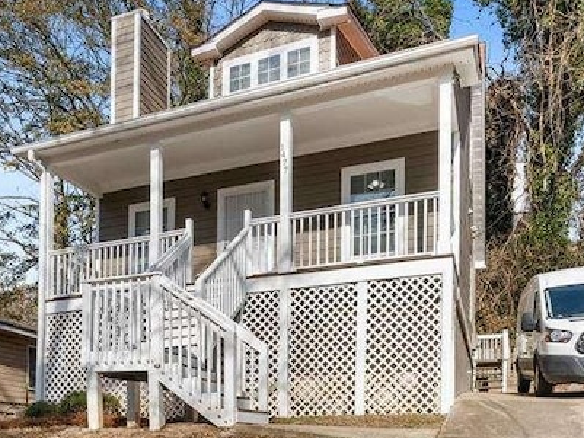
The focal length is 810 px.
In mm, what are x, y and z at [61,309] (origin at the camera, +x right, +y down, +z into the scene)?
(-3960, 1556, 13589)

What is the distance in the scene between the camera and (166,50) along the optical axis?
18.5 m

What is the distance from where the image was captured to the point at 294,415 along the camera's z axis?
11.5m

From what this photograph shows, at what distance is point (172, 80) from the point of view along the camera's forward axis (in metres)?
25.9

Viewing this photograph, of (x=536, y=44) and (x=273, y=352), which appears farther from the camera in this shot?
(x=536, y=44)

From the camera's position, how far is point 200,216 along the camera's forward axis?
1556cm

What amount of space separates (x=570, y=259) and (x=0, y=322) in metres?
15.2

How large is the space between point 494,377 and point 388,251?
30.5 ft

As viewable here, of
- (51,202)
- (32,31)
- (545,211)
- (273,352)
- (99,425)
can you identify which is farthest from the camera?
(32,31)

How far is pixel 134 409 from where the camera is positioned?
10.2 m

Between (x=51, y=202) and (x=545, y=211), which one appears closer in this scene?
(x=51, y=202)

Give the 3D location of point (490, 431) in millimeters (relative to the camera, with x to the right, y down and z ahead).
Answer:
(2015, 2175, 8399)

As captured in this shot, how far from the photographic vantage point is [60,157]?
14456 millimetres

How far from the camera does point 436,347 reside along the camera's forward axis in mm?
10892

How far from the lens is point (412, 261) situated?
11134 mm

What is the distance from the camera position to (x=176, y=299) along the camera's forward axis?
9.77 m

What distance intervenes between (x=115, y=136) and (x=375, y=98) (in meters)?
4.53

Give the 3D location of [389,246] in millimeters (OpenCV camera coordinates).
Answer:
(1565, 449, 13185)

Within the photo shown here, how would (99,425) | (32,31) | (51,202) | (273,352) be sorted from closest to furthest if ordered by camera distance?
1. (99,425)
2. (273,352)
3. (51,202)
4. (32,31)

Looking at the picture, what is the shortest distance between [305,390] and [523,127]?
14.5 meters

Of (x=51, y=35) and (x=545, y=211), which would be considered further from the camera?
(x=51, y=35)

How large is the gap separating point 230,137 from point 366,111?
8.03ft

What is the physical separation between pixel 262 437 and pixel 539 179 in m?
15.7
